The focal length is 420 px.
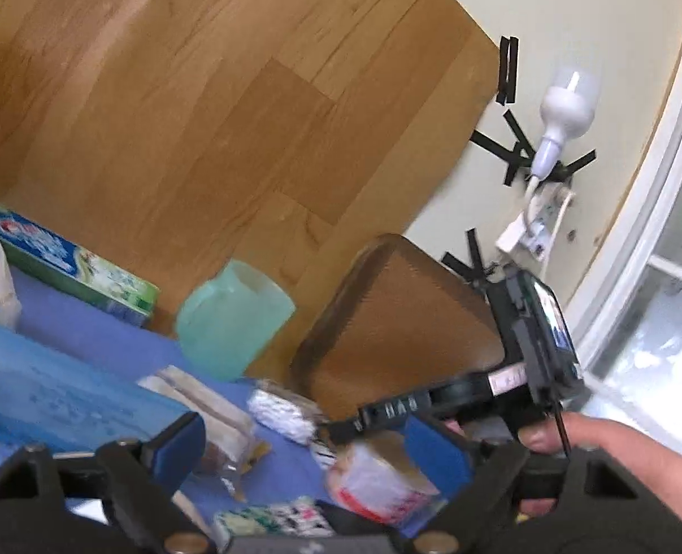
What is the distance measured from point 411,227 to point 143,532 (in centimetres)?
53.1

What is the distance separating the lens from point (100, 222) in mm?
403

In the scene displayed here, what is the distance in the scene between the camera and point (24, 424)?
152mm

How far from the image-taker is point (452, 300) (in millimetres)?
590

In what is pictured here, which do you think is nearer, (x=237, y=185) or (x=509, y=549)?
(x=509, y=549)

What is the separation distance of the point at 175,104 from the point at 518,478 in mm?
447

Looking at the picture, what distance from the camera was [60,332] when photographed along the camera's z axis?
10.74 inches

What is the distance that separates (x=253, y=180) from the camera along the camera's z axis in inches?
18.04

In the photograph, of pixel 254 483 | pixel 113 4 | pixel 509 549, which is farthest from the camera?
pixel 113 4

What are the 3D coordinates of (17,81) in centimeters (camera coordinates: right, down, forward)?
(-33.8, -22.4, 31.5)

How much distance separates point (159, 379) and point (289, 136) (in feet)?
1.012

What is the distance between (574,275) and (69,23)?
89.9cm

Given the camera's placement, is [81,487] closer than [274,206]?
Yes

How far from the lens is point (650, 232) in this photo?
2.313 feet

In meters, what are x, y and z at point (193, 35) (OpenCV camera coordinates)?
(-0.151, -0.264, 0.379)

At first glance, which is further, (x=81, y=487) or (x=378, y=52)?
(x=378, y=52)

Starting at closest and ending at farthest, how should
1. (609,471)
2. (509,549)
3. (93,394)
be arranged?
(509,549) → (609,471) → (93,394)

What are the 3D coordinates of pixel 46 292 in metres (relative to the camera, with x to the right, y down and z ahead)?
(-0.261, 0.007, 0.309)

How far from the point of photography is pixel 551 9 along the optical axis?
0.537 meters

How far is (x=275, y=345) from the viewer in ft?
1.683

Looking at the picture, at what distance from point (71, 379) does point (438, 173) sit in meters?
0.492

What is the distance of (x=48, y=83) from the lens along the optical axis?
33.3 centimetres

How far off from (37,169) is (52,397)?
324 millimetres
